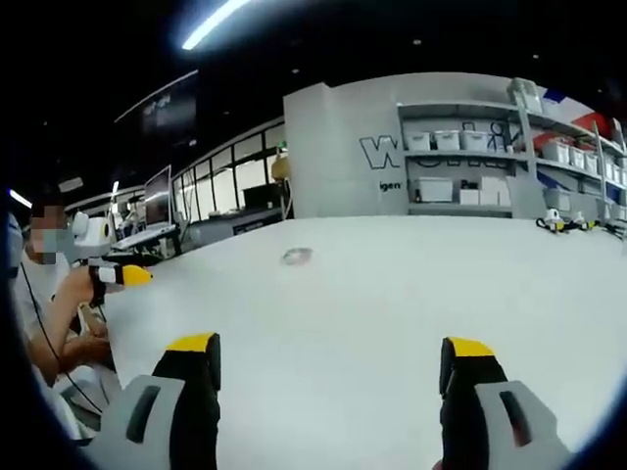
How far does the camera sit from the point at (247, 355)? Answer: approximately 209 mm
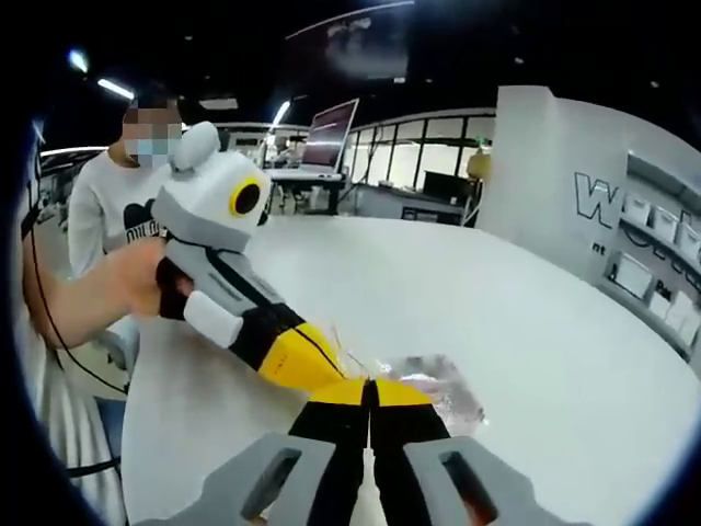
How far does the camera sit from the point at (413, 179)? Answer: approximately 4357 mm
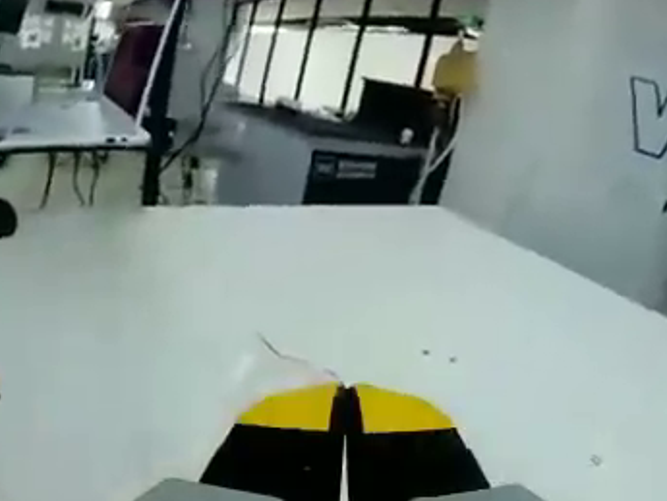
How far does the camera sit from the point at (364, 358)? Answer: approximately 426 mm
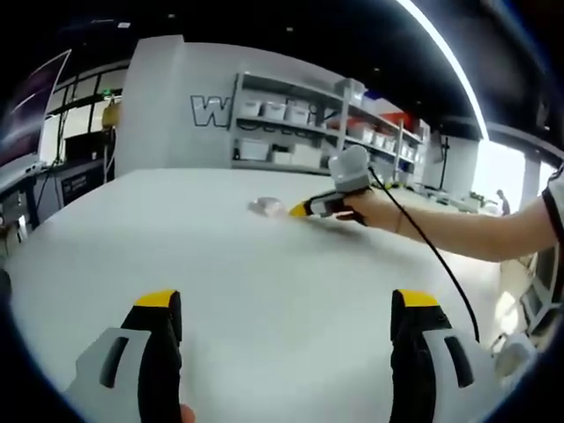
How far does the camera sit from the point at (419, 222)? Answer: approximately 254 mm
